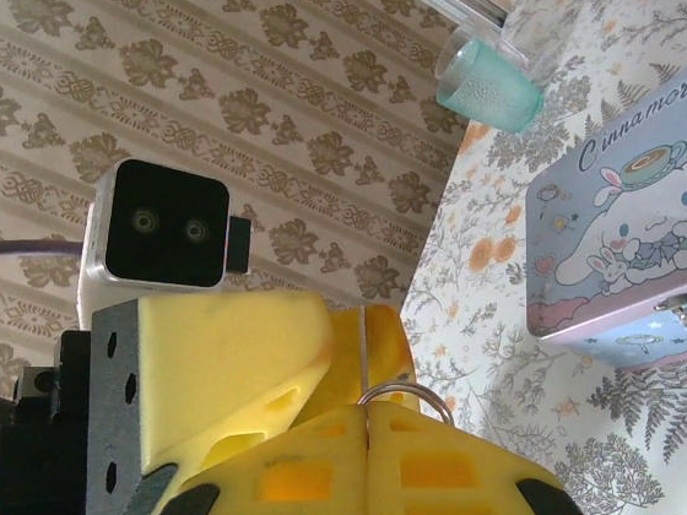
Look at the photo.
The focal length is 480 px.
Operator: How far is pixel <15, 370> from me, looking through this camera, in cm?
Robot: ~58.4 cm.
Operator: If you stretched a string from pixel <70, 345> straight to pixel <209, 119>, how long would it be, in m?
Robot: ~0.568 m.
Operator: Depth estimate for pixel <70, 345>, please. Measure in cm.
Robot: ~13.7 cm.
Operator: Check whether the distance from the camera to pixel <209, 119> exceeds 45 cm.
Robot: Yes.
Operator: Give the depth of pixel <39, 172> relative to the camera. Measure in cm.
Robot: ~59.3 cm.
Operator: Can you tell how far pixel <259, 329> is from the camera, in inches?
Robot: ~3.6 in.
